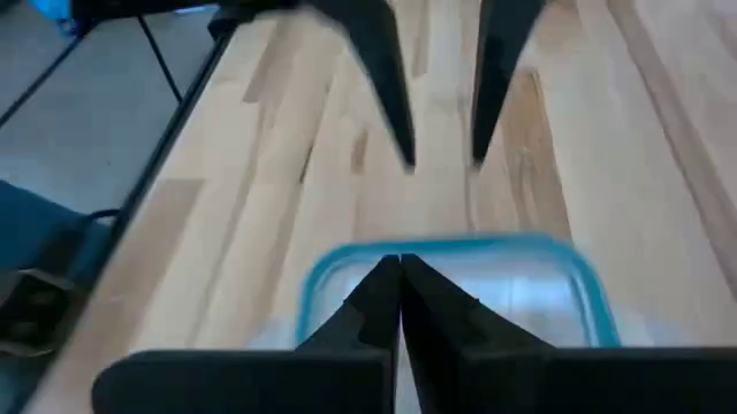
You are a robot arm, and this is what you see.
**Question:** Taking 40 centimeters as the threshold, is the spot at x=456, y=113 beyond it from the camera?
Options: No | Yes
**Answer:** No

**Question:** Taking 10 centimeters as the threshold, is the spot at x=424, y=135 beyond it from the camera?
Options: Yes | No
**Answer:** Yes

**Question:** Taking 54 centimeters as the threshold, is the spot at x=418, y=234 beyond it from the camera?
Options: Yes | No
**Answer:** No

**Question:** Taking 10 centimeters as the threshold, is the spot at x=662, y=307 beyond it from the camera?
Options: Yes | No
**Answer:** Yes

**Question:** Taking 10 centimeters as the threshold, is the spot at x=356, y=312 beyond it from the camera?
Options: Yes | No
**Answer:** No

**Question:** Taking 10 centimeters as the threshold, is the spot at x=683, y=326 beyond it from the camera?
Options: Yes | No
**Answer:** Yes

